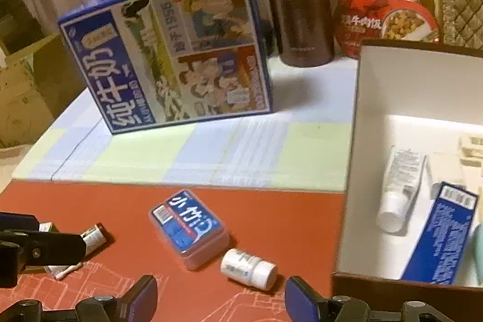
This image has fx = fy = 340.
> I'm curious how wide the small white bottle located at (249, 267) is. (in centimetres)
3 centimetres
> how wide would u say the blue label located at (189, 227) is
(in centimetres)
5 centimetres
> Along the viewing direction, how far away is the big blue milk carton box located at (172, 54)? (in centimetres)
44 centimetres
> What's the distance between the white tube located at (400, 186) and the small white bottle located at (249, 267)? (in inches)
7 inches
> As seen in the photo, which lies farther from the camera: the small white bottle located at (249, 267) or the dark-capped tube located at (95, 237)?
The dark-capped tube
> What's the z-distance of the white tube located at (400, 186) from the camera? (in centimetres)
32 centimetres
